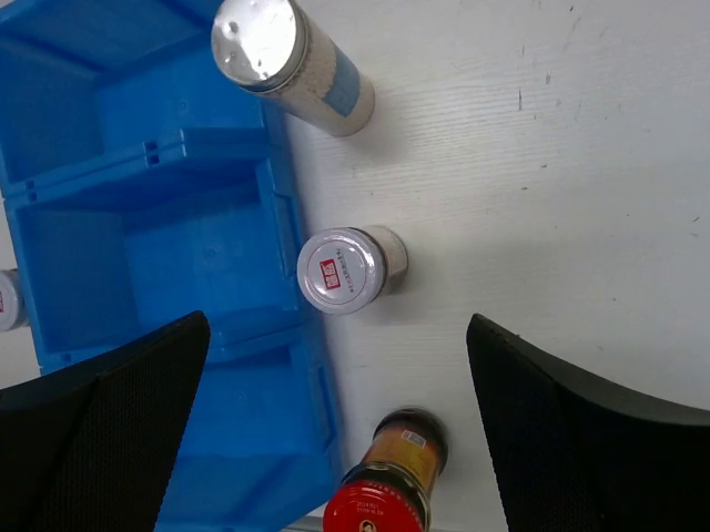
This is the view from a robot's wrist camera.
What's the depth of the blue bin at x=166, y=244 in this frame (m)? Digits only. Don't guess: give "NOT_FOUND" if it isn't shown. 0.462
How far off is the spot at x=677, y=231 from whoever took this picture (m)? Digits only. 0.313
